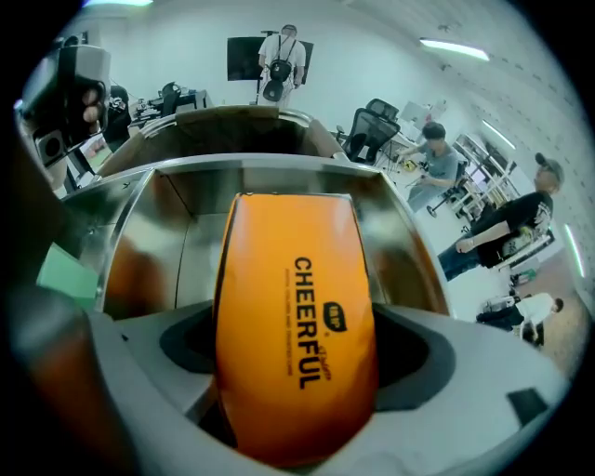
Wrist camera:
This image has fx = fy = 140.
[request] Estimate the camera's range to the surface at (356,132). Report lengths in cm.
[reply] 122.9
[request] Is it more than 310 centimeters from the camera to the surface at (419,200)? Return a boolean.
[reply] false
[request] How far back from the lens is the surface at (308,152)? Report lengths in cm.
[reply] 28.1
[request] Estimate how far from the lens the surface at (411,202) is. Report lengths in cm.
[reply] 157.9
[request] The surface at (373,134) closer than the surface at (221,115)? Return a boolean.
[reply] false
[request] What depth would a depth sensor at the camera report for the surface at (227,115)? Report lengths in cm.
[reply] 26.1
